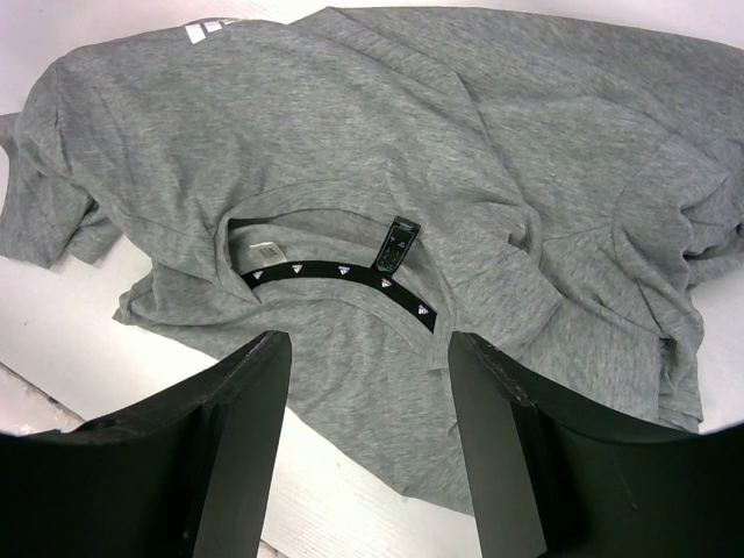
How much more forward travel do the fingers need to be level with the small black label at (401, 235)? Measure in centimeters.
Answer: About 11.8 cm
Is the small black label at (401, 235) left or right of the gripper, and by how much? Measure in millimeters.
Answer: Right: 19 mm
